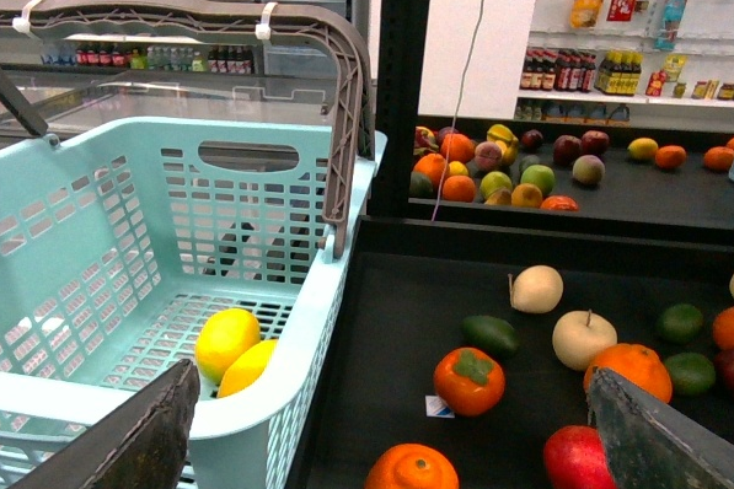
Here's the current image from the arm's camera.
The pale teal basket at (106, 240), relative to the gripper: left side or right side?
left

Which direction and how far sideways to align the fingertips with the smaller yellow fruit at (247, 369)? I need it in centimetres. Just the number. Count right as positive.
-8.5

Quick check: fingertips to the pale teal basket at (106, 240), along the approach axis, how far? I need it in centimetres. Just the number.
34.0

The smaller yellow fruit at (247, 369): how far in front of the fingers, along the direction the hand points? I need it in centimetres. Just the number.
20.6

